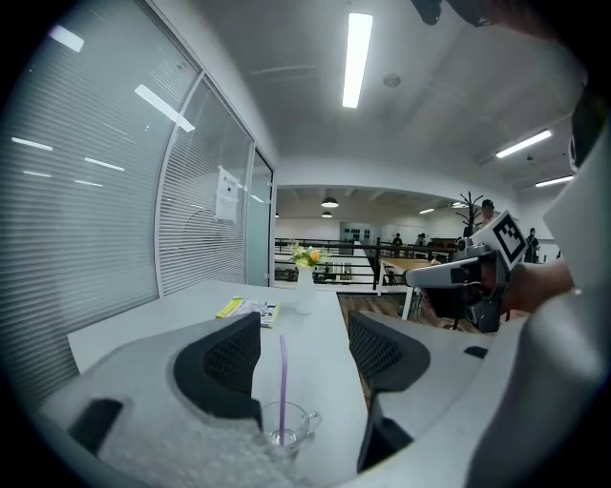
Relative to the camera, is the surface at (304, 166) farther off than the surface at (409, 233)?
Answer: No.
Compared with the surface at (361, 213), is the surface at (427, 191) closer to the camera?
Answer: Yes.
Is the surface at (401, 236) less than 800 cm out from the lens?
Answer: Yes.
